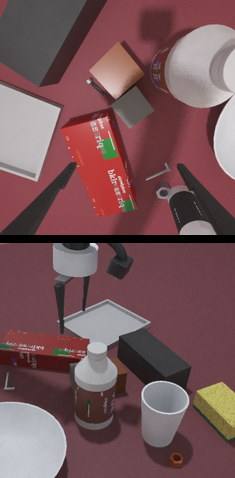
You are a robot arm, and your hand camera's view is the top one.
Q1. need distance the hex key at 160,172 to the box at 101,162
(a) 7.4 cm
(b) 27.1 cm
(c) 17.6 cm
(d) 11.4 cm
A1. (d) 11.4 cm

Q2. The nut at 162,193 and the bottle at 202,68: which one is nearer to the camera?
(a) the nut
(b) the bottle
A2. (b) the bottle

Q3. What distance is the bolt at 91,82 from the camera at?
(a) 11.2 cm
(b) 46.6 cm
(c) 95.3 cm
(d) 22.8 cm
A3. (d) 22.8 cm

